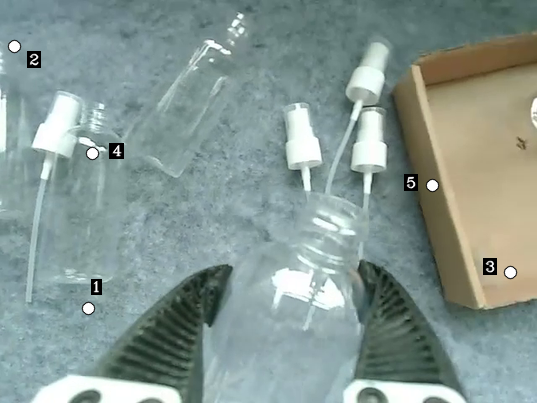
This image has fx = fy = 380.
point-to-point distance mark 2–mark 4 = 10 cm
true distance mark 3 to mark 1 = 29 cm
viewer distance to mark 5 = 24 cm
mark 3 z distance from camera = 26 cm
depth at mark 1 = 25 cm
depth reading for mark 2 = 27 cm
